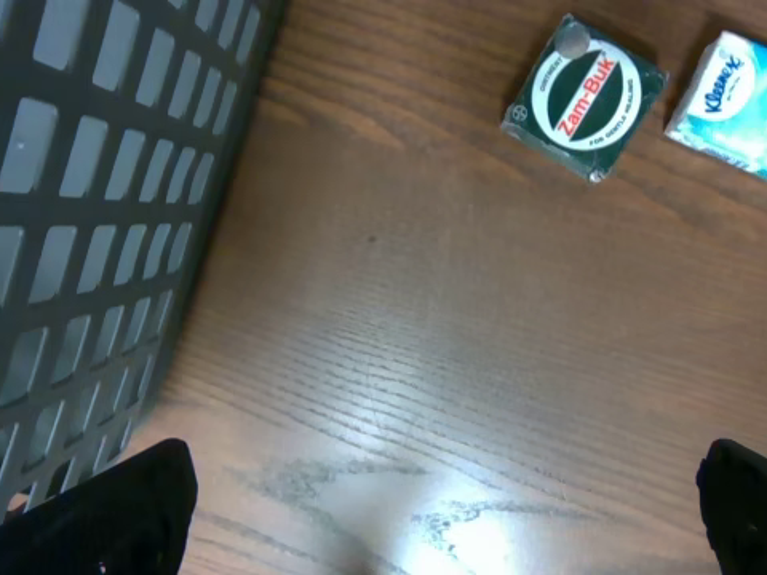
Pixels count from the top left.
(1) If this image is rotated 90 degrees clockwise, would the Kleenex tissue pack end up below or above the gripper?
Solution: below
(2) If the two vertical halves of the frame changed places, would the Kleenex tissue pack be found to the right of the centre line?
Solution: no
